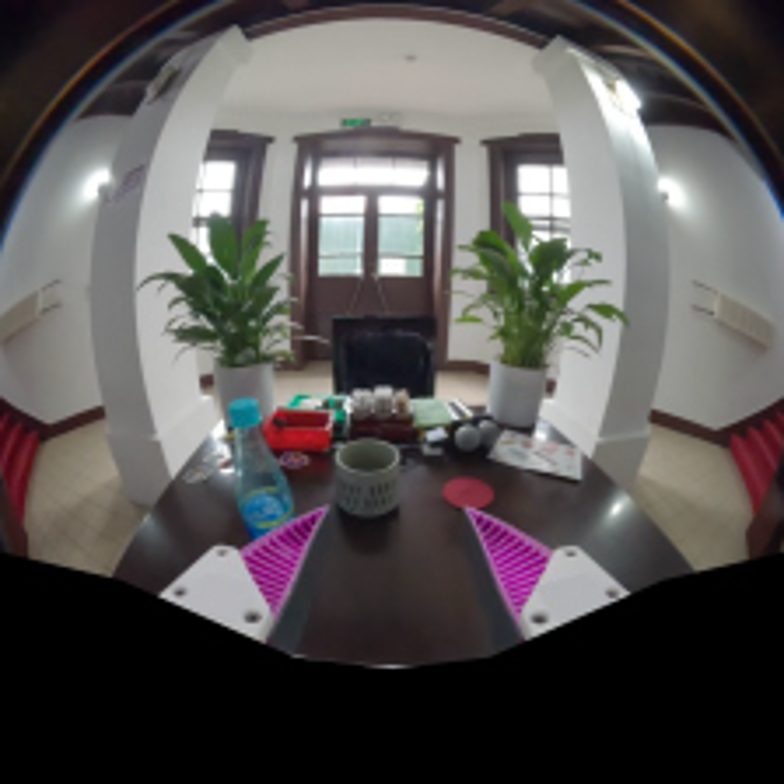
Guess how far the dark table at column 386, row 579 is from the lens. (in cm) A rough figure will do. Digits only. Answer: 34
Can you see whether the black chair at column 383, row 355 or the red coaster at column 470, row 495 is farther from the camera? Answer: black chair
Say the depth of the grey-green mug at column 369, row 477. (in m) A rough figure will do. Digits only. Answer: 0.41
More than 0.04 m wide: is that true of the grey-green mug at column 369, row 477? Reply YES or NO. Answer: YES
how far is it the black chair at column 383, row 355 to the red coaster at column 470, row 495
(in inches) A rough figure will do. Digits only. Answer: 29
